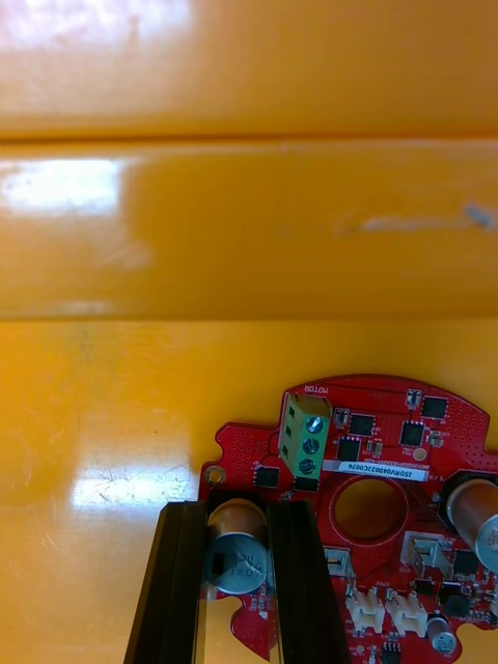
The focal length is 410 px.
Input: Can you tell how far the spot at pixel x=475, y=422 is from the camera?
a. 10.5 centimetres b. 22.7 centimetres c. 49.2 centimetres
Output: a
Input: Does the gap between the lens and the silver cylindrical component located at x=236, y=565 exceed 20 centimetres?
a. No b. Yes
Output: a
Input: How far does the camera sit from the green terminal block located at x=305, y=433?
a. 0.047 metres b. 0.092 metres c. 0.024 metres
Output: b
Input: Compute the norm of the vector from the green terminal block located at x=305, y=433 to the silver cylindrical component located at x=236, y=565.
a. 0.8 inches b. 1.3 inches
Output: b
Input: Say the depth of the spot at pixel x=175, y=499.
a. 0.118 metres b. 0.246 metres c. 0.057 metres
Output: a
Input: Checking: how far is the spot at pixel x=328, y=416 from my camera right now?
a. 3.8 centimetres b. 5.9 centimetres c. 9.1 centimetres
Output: c
